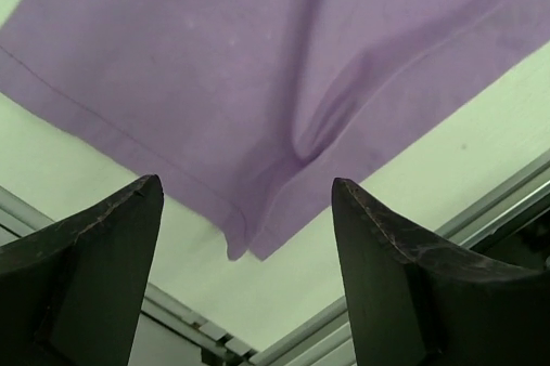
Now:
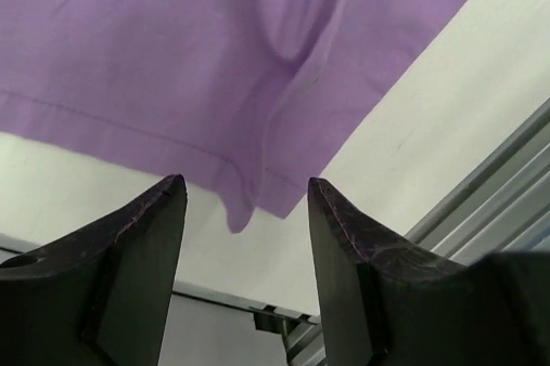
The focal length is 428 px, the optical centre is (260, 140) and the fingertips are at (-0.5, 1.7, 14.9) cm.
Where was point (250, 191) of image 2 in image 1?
[247, 233]
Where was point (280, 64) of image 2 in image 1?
[295, 158]
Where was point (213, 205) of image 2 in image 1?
[214, 234]
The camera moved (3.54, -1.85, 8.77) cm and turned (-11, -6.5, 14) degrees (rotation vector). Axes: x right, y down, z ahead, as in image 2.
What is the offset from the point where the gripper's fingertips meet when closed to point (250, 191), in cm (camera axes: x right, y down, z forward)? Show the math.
Same point in image 1: (247, 233)
Lens distortion: small
With the camera's turn undone = (247, 233) rotated by (11, 6.5, -14) degrees = (308, 145)
Parallax in x = 308 - 250 = 58 px
Pixels from centre = 308 - 260 = 48 px
Depth = (focal length × move right - pixels from centre × move ahead) / parallax = (428 × 3.54 - 48 × 8.77) / 58 = (1515.12 - 420.96) / 58 = 1094.16 / 58 = 18.9 cm
Right of the camera = (x - centre x) × depth / focal length = (250 - 260) × 18.9 / 428 = -0.4 cm
Down from the camera = (y - centre y) × depth / focal length = (191 - 140) × 18.9 / 428 = 2.3 cm
Offset = (right, down, depth) - fingertips = (-0.4, 2.3, 18.9) - (-0.5, 1.7, 14.9) = (0.1, 0.6, 4.0) cm
Would the fingertips close on that exact spot? no
